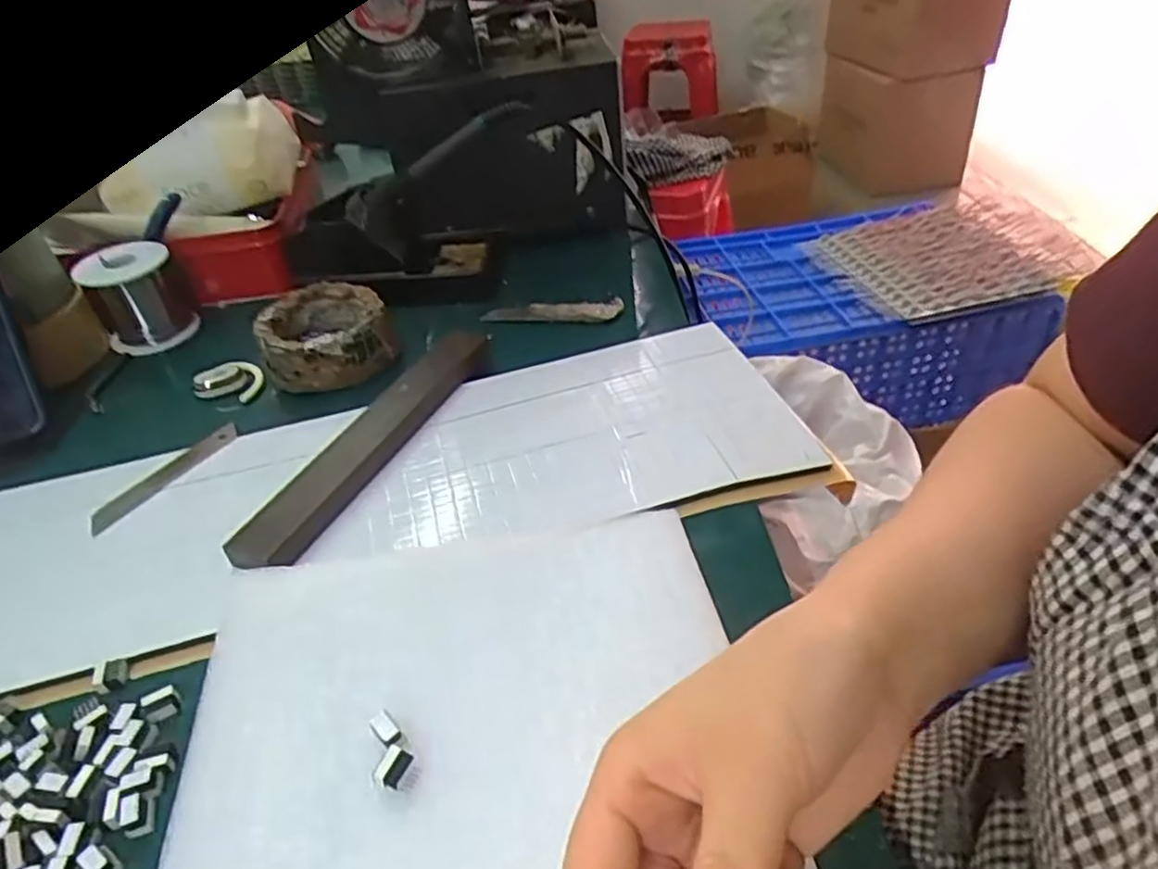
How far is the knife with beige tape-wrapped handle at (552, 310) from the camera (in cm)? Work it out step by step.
Opposite edges: (480, 319), (624, 309)
Physical span: about 10.6 cm
Span in the image = sqrt((624 - 480)^2 + (319 - 309)^2) = 144 px
Focal length: about 740 px
Depth = focal length * physical span / span in the image = 740 * 10.6 / 144 = 54.5 cm
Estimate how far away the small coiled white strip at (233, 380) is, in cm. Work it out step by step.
Opposite edges: (192, 378), (265, 385)
Physical span: about 4.9 cm
Span in the image = sqrt((265 - 192)^2 + (385 - 378)^2) = 73 px
Depth = focal length * physical span / span in the image = 740 * 4.9 / 73 = 49.7 cm
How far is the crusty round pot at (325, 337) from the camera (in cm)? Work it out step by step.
Opposite edges: (261, 357), (389, 317)
Physical span: about 9.3 cm
Span in the image = sqrt((389 - 261)^2 + (357 - 317)^2) = 134 px
Depth = focal length * physical span / span in the image = 740 * 9.3 / 134 = 51.4 cm
